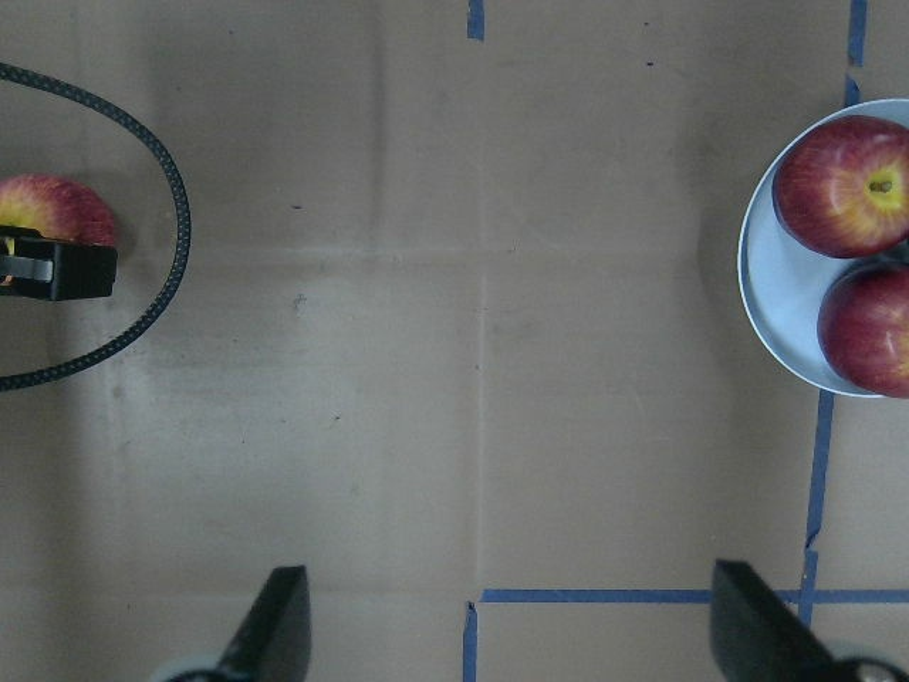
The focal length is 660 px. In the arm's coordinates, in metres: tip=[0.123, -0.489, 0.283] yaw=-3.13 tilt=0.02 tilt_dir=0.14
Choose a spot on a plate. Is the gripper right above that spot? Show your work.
Plate: pixel (784, 277)
Going straight down, the gripper lands at: (485, 388)
Gap right in the image ~ 0.190 m
Gap up in the image ~ 0.071 m
Image right, in the arm's axes = (cos(yaw), sin(yaw)) = (cos(-3.13), sin(-3.13)) = (-1.000, -0.012)
Image up, in the arm's axes = (-sin(yaw), cos(yaw)) = (0.012, -1.000)
Move = gap right * image right + gap up * image up = 0.190 * (-1.000, -0.012) + 0.071 * (0.012, -1.000) = (-0.189, -0.073) m
Goal = tip + move = (0.123, -0.489) + (-0.189, -0.073) = (-0.066, -0.562) m
Distance to move = sqrt((-0.189)**2 + (-0.073)**2) = 0.203 m
Lined up (within 0.02 m)? 0.203 >= 0.02, so no
